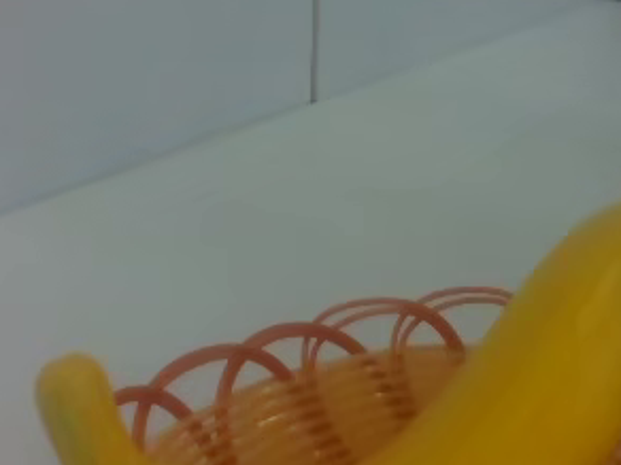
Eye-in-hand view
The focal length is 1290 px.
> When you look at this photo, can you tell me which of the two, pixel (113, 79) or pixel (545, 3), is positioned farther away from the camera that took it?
pixel (545, 3)
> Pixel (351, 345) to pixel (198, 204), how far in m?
0.214 m
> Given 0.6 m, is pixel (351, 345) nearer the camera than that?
yes
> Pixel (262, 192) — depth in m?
0.554 m
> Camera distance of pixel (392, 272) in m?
0.481 m
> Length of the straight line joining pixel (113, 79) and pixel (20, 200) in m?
0.067 m
